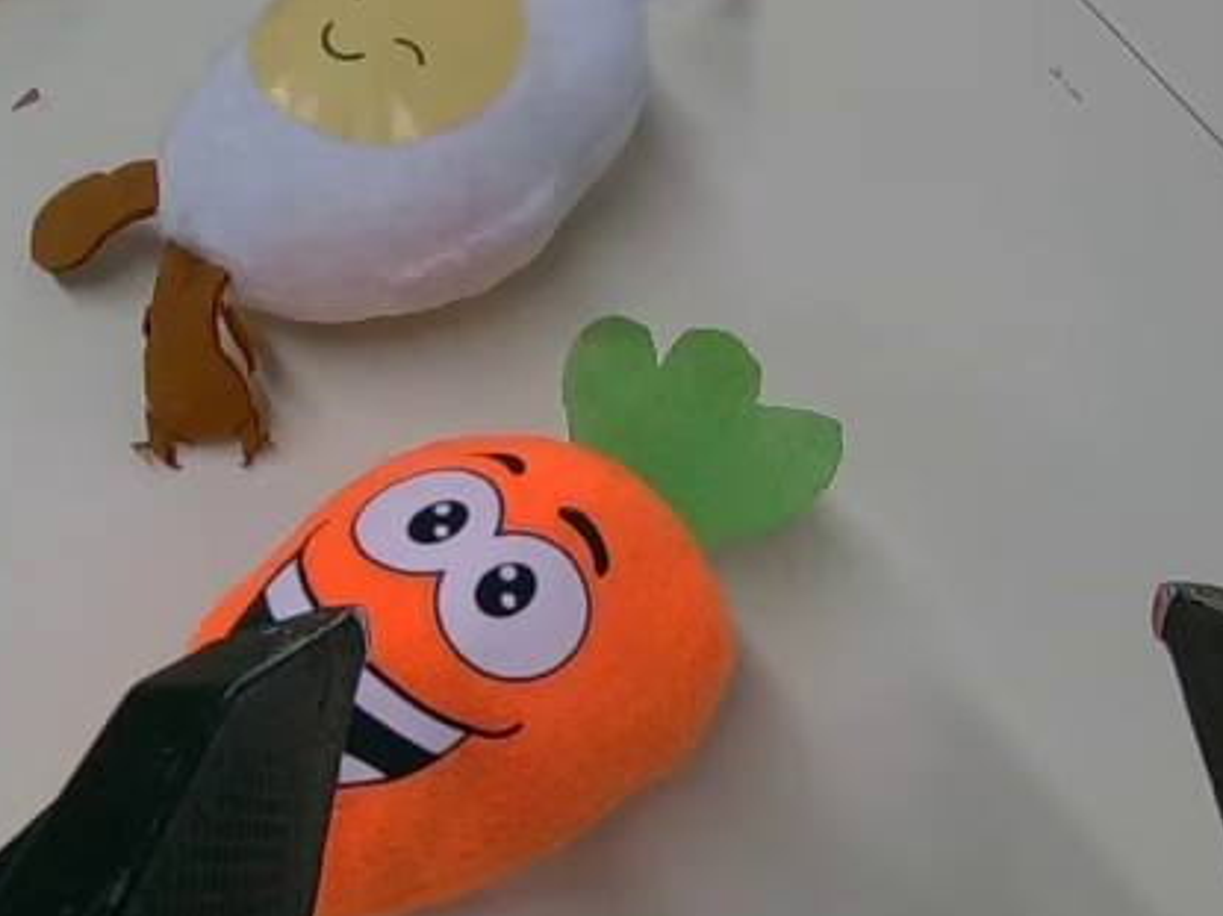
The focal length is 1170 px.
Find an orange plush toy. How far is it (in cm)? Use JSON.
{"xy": [531, 578], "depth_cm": 16.4}
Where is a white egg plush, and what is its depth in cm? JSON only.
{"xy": [393, 142], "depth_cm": 19.7}
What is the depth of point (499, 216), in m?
0.206
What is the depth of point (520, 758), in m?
0.157
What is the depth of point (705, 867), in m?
0.186
